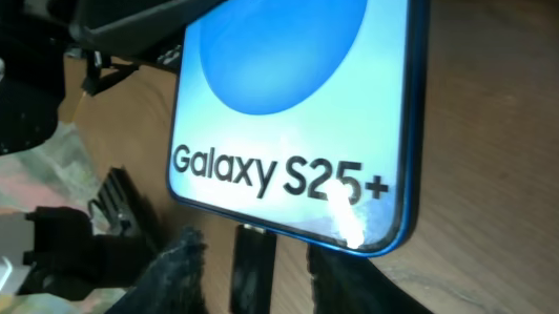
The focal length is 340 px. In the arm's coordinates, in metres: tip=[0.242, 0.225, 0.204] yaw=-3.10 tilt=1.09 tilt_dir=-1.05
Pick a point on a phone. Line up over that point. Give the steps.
Phone: pixel (296, 142)
Spot straight below the gripper: (242, 248)
Gap right in the image: about 0.028 m
Gap up in the image: about 0.021 m
Image right, in the arm's axes = (cos(yaw), sin(yaw)) = (cos(-3.10), sin(-3.10)) = (-0.999, -0.042)
Image up, in the arm's axes = (-sin(yaw), cos(yaw)) = (0.042, -0.999)
Move = gap right * image right + gap up * image up = 0.028 * (-0.999, -0.042) + 0.021 * (0.042, -0.999) = (-0.027, -0.022) m
Target = tip + move = (0.242, 0.225) + (-0.027, -0.022) = (0.215, 0.203) m
Length of the move = sqrt((-0.027)^2 + (-0.022)^2) = 0.035 m
Lined up already (within 0.02 m)? 0.035 >= 0.02, so no
